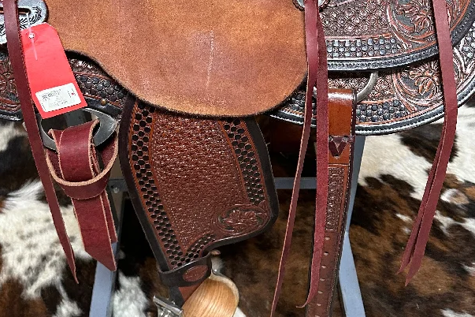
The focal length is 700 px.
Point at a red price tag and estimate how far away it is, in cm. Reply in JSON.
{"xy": [50, 72], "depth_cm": 85.4}
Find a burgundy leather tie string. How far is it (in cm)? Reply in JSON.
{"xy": [320, 86], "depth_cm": 85.1}
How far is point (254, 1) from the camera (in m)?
0.876
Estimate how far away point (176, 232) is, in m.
1.003
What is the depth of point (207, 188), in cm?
96.5
